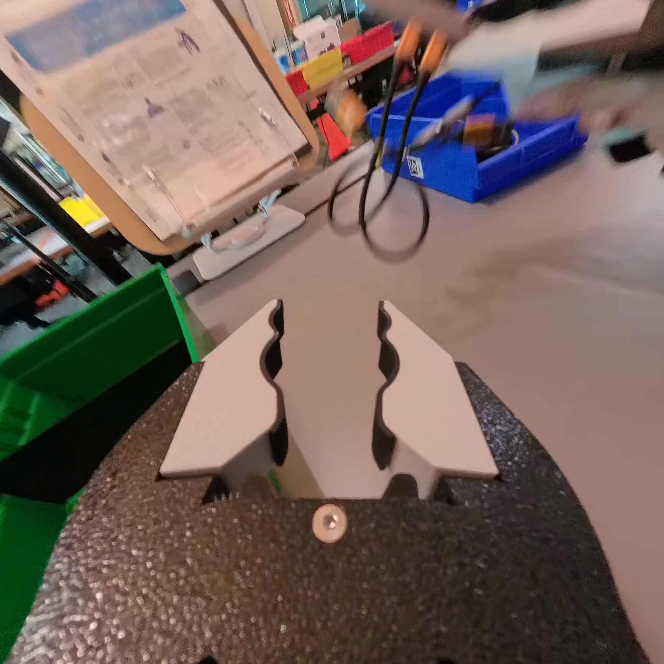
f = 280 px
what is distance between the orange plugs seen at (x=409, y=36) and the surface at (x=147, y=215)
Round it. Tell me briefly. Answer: Roughly 0.36 m.
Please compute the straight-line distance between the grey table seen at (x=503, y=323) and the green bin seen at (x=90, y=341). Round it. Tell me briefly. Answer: They're about 0.45 m apart.
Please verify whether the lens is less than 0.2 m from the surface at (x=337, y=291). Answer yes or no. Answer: no
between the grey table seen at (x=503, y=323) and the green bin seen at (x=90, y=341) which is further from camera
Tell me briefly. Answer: Looks like the green bin.
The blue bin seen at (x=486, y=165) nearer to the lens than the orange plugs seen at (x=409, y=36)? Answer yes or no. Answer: no
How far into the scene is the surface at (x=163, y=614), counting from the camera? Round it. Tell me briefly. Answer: Around 0.04 m.
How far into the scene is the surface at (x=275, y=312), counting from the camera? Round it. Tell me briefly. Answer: The camera is 0.12 m from the surface at (x=275, y=312).
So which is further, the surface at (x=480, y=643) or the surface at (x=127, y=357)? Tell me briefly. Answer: The surface at (x=127, y=357) is further away.
